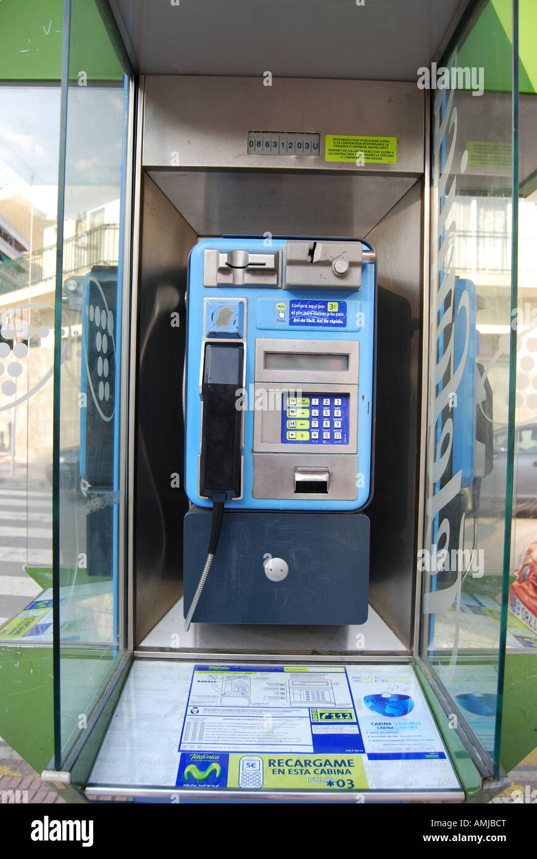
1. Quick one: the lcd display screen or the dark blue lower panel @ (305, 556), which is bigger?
dark blue lower panel
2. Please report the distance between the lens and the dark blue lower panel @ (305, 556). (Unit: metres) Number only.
0.909
